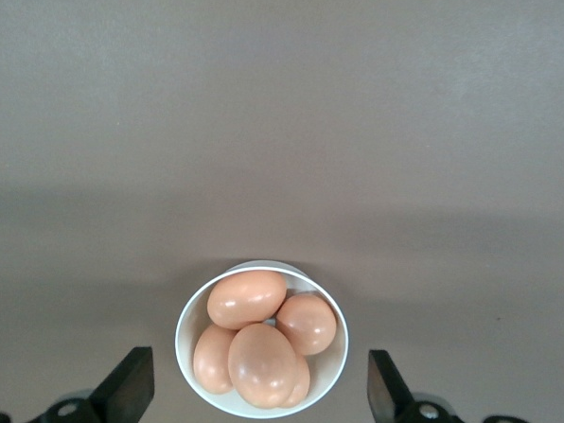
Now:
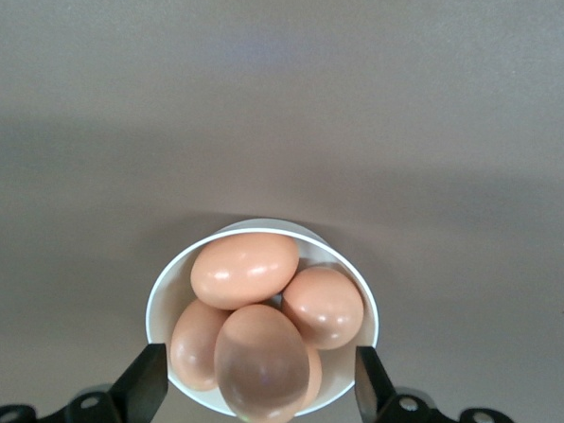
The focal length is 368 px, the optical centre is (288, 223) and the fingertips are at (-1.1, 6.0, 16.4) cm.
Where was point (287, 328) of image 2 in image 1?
[281, 341]
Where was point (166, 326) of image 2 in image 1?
[189, 345]
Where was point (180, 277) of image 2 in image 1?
[199, 308]
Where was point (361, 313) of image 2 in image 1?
[334, 326]
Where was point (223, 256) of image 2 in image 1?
[230, 290]
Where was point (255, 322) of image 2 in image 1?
[257, 336]
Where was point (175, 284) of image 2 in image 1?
[196, 313]
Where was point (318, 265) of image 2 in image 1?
[302, 293]
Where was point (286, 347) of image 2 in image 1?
[280, 352]
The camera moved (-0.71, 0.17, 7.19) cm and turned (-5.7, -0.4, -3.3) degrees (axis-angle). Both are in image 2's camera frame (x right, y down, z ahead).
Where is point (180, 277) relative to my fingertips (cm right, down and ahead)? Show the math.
Same point in image 1: (199, 308)
Lens distortion: small
Without the rotation = (199, 308) rotated by (5.7, 0.4, 3.3) degrees = (200, 265)
Disparity in x = 200 - 180 = 20 px
Pixels from centre = 200 - 288 = -88 px
Depth = (focal length · move right - pixels from centre · move ahead) / disparity = (368 · (-0.71) - (-88) · 7.19) / 20 = (-261.28 - (-632.72)) / 20 = 371.44 / 20 = 18.6 cm
Right of the camera = (x - centre x) · depth / focal length = (180 - 288) · 18.6 / 368 = -5.5 cm
Down from the camera = (y - centre y) · depth / focal length = (277 - 223) · 18.6 / 368 = 2.7 cm
From the fingertips = (right, down, depth) - fingertips = (-5.5, 2.7, 18.6) - (-1.1, 6.0, 16.4) = (-4.4, -3.3, 2.2) cm
If I closed now, would that point be between the fingertips? no
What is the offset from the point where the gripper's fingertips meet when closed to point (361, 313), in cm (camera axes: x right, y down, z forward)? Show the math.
Same point in image 1: (334, 326)
Lens distortion: small
Without the rotation = (334, 326) rotated by (5.7, 0.4, 3.3) degrees = (331, 290)
Disparity in x = 331 - 361 = -30 px
Pixels from centre = 331 - 288 = 43 px
Depth = (focal length · move right - pixels from centre · move ahead) / disparity = (368 · (-0.71) - 43 · 7.19) / (-30) = (-261.28 - 309.17) / (-30) = -570.45 / (-30) = 19.0 cm
Right of the camera = (x - centre x) · depth / focal length = (361 - 288) · 19.0 / 368 = 3.8 cm
Down from the camera = (y - centre y) · depth / focal length = (313 - 223) · 19.0 / 368 = 4.6 cm
From the fingertips = (right, down, depth) - fingertips = (3.8, 4.6, 19.0) - (-1.1, 6.0, 16.4) = (4.9, -1.4, 2.6) cm
If I closed now, would that point be between the fingertips? no
